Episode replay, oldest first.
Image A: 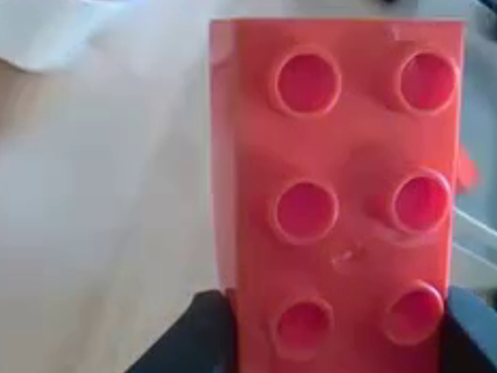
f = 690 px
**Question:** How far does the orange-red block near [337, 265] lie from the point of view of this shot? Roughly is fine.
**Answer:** Close to 9 centimeters.

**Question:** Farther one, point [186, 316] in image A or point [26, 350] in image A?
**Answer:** The more distant is point [26, 350] in image A.

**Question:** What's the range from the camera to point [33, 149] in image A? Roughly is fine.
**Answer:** I'd say 33 centimeters.

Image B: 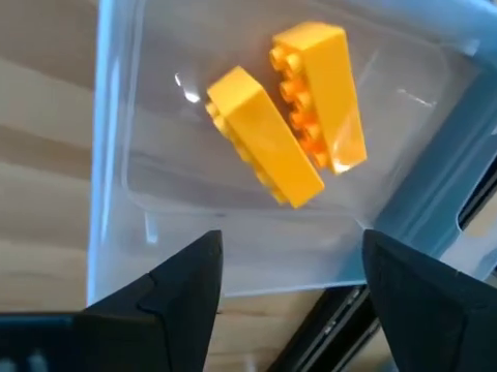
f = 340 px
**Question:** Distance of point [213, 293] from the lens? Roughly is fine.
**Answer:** Its depth is about 9 centimeters.

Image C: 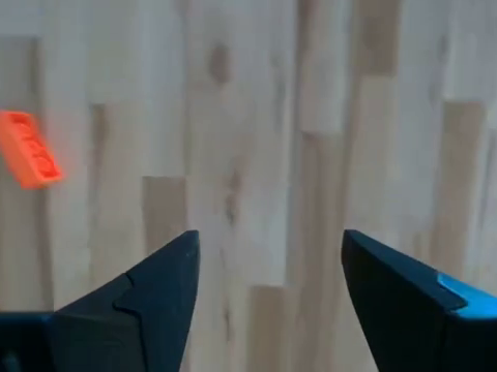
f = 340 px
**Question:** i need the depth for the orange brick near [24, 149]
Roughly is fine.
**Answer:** About 27 centimeters.

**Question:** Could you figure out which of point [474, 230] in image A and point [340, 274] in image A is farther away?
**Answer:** Point [474, 230] in image A is more distant.

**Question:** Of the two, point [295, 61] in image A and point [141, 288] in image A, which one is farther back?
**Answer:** Point [141, 288] in image A is the farther one.

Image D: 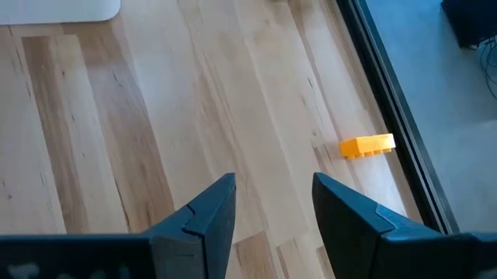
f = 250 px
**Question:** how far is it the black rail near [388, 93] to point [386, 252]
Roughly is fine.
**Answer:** 37 centimeters

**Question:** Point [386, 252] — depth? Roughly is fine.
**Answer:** Depth: 6 centimeters.

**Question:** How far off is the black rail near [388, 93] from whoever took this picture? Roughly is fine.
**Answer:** Looks like 37 centimeters.

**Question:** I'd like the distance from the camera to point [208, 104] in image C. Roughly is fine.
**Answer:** 30 centimeters, roughly.

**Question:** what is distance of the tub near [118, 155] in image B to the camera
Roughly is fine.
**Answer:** About 16 centimeters.

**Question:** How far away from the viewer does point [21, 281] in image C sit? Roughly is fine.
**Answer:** Roughly 32 centimeters from the viewpoint.

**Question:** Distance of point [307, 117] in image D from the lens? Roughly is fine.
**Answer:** Somewhere near 33 centimeters.

